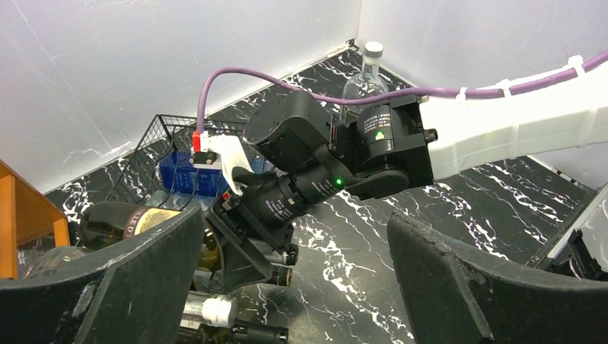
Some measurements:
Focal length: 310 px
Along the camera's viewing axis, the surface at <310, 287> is 522 mm out.
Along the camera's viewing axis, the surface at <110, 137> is 689 mm out.
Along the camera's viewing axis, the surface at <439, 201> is 623 mm out.
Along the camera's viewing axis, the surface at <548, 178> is 655 mm out.
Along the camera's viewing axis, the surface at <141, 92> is 674 mm out.
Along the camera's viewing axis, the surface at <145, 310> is 92 mm out.
